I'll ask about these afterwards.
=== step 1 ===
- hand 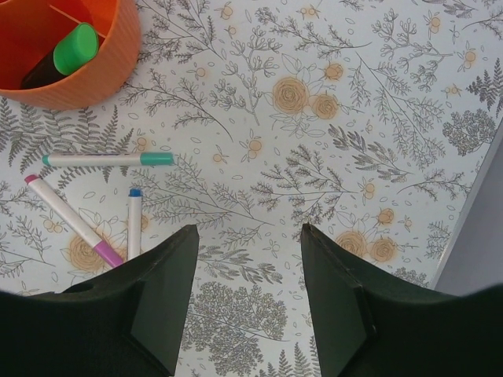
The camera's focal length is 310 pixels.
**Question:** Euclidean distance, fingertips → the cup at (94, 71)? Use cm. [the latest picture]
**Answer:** 17.6 cm.

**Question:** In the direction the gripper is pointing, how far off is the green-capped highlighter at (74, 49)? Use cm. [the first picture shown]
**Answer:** 12.3 cm.

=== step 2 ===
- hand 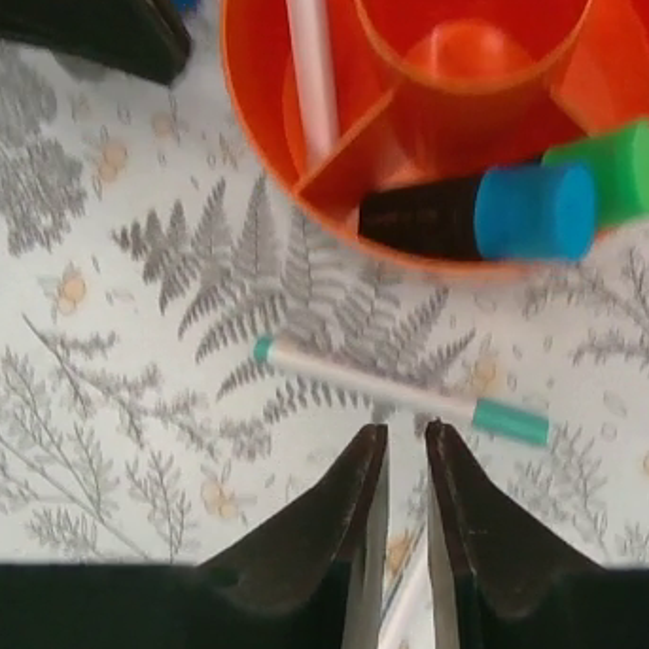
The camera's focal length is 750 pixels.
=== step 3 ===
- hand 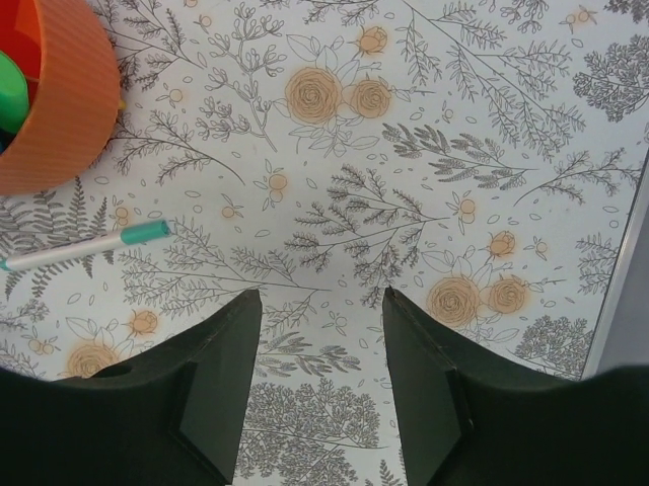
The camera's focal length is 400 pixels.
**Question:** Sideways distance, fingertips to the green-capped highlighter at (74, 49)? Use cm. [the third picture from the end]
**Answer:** Left by 11.8 cm.

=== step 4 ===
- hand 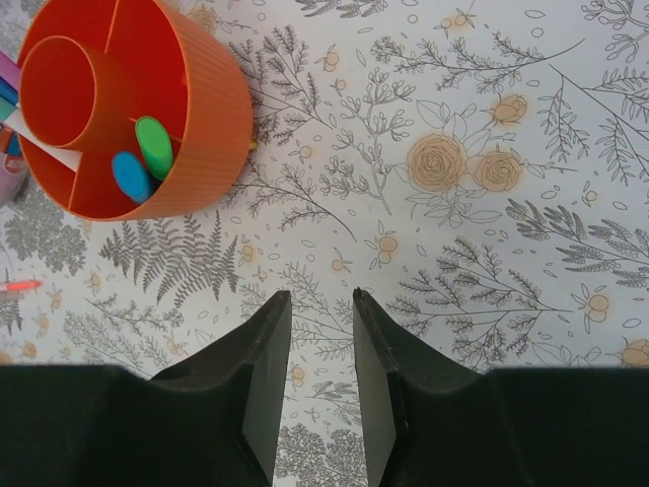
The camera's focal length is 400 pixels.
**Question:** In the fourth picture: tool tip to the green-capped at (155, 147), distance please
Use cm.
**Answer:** 13.3 cm.

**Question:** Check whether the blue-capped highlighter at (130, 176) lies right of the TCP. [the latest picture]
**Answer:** No.

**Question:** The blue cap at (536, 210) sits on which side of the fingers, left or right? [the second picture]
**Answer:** Right.

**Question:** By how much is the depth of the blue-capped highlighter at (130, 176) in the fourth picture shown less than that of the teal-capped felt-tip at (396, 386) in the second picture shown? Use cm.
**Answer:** 8.1 cm.

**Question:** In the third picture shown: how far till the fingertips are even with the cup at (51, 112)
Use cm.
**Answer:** 10.6 cm.

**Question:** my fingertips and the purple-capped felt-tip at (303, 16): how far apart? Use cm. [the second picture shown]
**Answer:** 14.8 cm.

